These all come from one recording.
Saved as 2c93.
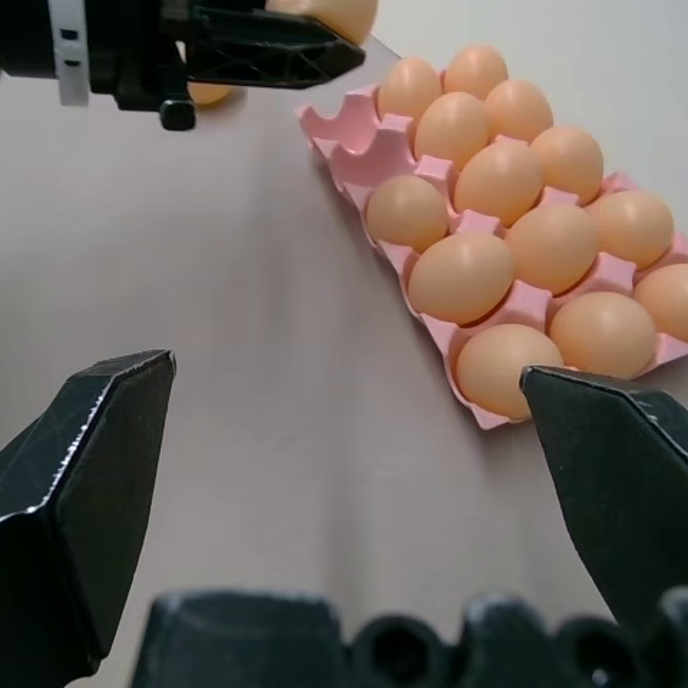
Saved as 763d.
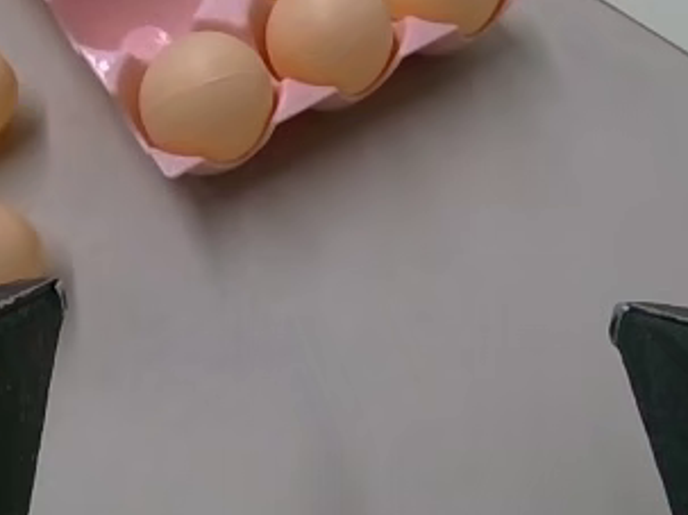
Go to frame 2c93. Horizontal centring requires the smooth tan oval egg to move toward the left.
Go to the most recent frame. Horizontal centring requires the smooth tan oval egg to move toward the right.
